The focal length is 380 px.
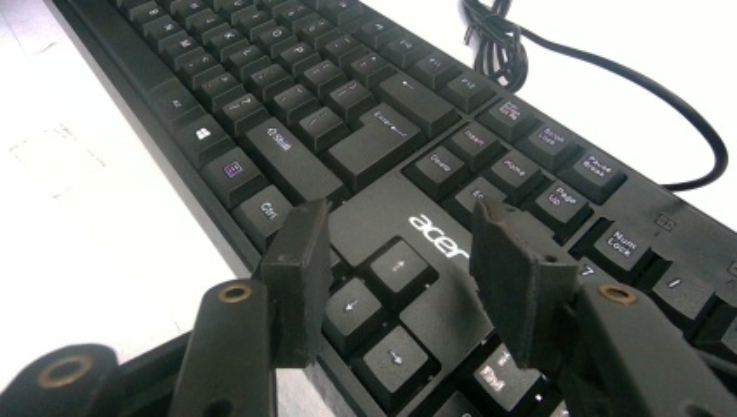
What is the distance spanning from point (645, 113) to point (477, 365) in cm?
16.1

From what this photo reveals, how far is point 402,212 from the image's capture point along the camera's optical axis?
130mm

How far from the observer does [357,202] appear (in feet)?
0.435

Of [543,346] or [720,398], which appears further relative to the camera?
[543,346]

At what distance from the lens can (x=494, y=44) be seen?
20.3 cm

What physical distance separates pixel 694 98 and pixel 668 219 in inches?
4.36

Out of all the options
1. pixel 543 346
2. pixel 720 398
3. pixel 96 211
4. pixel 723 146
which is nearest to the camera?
pixel 720 398

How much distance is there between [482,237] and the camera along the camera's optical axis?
88 mm

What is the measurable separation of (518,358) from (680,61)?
8.98 inches

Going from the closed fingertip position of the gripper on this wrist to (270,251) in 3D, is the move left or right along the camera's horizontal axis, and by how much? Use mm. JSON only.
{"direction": "left", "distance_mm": 28}

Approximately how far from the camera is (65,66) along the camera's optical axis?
0.203 m

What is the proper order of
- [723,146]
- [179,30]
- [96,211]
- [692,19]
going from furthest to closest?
[692,19] → [179,30] → [96,211] → [723,146]

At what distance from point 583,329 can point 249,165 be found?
11.5cm

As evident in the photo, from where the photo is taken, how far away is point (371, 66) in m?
0.166

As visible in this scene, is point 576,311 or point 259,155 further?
point 259,155

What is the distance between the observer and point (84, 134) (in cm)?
17.4

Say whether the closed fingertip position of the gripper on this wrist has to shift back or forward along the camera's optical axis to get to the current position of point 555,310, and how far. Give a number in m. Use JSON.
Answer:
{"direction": "back", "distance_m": 0.044}

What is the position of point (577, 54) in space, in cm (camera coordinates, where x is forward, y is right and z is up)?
(14.4, 8.1, 5.9)

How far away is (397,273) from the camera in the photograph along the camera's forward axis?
0.114 meters

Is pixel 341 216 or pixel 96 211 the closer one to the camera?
pixel 341 216

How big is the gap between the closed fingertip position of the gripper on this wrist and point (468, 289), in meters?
0.029

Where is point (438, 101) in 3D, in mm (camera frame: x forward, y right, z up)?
(154, 29, 43)

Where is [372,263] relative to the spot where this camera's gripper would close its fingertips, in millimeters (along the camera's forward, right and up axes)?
(4, -7, -10)

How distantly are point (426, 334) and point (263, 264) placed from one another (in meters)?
0.058

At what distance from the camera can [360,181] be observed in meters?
0.136

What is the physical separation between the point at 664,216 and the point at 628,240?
0.071ft

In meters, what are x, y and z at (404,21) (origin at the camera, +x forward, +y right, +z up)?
(0.229, 0.022, 0.113)
